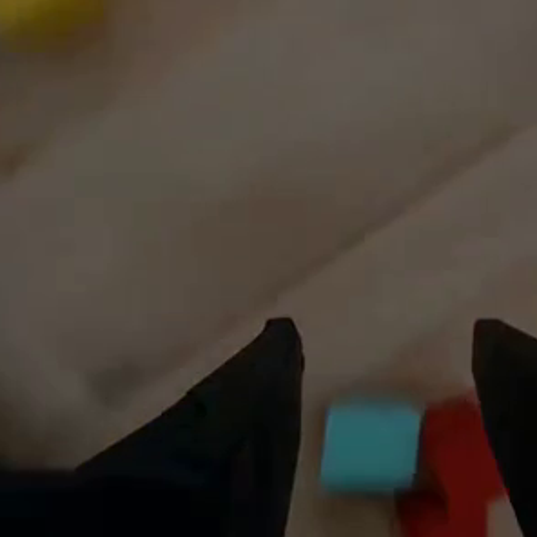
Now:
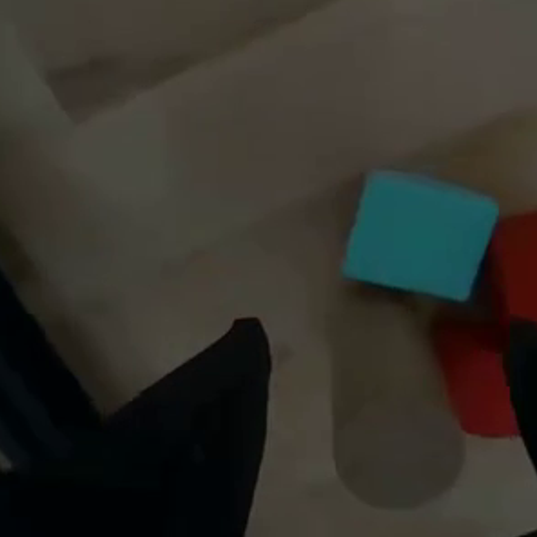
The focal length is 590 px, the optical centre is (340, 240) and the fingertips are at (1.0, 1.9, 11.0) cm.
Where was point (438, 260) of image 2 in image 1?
[387, 462]
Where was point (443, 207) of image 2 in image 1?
[383, 425]
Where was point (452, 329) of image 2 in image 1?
[410, 500]
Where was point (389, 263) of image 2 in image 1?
[354, 472]
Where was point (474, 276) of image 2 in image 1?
[414, 468]
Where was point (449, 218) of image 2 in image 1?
[389, 432]
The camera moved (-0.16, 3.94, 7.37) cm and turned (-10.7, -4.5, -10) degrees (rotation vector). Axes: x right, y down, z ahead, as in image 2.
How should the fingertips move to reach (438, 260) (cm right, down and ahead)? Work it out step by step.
Same point in image 1: (387, 462)
Lens distortion: small
Corrected for the turn = (387, 462) rotated by (10.7, 4.5, 10) degrees = (402, 353)
Parallax in y = 353 - 260 = 93 px
Pixels from centre = 353 - 240 = 113 px
Depth = (focal length · move down - pixels from centre · move ahead) / parallax = (590 · 3.94 - 113 · 7.37) / 93 = (2324.6 - 832.81) / 93 = 1491.79 / 93 = 16.0 cm
Right of the camera = (x - centre x) · depth / focal length = (438 - 340) · 16.0 / 590 = 2.7 cm
Down from the camera = (y - centre y) · depth / focal length = (260 - 240) · 16.0 / 590 = 0.5 cm
Offset = (right, down, depth) - fingertips = (2.7, 0.5, 16.0) - (1.0, 1.9, 11.0) = (1.7, -1.4, 5.0) cm
Is that point where the fingertips would close? no
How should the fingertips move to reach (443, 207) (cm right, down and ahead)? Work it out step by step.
Same point in image 1: (383, 425)
Lens distortion: small
Corrected for the turn = (383, 425) rotated by (10.7, 4.5, 10) degrees = (405, 319)
Parallax in y = 319 - 207 = 112 px
Pixels from centre = 319 - 240 = 79 px
Depth = (focal length · move down - pixels from centre · move ahead) / parallax = (590 · 3.94 - 79 · 7.37) / 112 = (2324.6 - 582.23) / 112 = 1742.37 / 112 = 15.6 cm
Right of the camera = (x - centre x) · depth / focal length = (443 - 340) · 15.6 / 590 = 2.7 cm
Down from the camera = (y - centre y) · depth / focal length = (207 - 240) · 15.6 / 590 = -0.9 cm
Offset = (right, down, depth) - fingertips = (2.7, -0.9, 15.6) - (1.0, 1.9, 11.0) = (1.7, -2.8, 4.6) cm
Is that point where the fingertips would close? no
